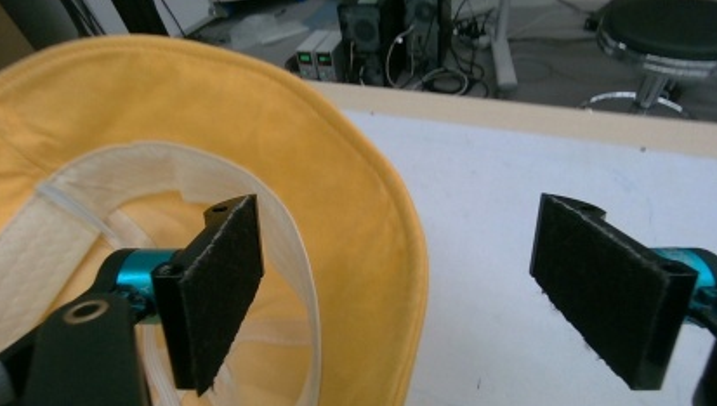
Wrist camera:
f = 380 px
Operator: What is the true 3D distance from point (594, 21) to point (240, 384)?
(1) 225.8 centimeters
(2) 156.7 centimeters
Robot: 1
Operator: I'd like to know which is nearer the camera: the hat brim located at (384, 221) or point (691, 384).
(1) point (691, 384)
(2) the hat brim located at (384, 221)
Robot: 2
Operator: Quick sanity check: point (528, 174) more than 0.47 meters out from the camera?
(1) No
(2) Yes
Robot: 1
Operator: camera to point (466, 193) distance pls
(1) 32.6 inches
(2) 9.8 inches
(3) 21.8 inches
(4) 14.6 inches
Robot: 2
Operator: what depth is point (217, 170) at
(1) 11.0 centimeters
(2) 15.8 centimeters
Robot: 2
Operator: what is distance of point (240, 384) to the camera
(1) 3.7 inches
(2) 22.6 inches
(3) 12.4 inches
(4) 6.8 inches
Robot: 4
